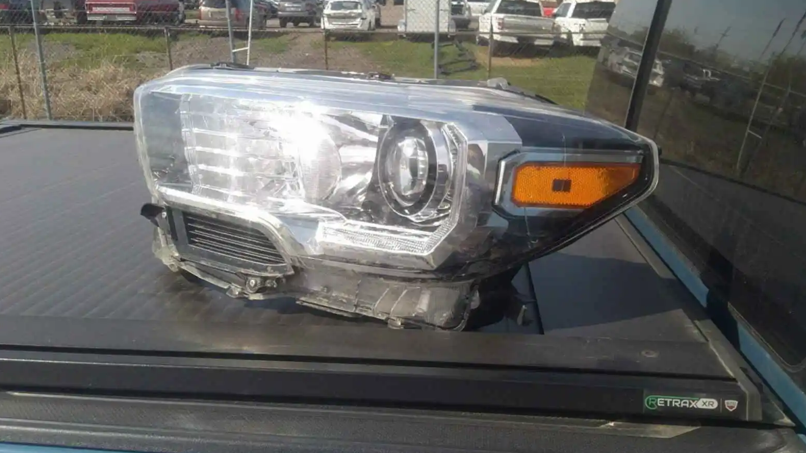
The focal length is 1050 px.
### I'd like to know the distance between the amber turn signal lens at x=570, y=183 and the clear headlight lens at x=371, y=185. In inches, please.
7.2 inches

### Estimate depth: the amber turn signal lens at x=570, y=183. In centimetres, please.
95.6 centimetres

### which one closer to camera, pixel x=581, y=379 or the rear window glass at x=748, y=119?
Pixel x=581, y=379

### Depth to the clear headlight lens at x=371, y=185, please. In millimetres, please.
971 millimetres

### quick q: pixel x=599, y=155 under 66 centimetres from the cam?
No

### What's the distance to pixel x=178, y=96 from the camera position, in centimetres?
103.8 centimetres

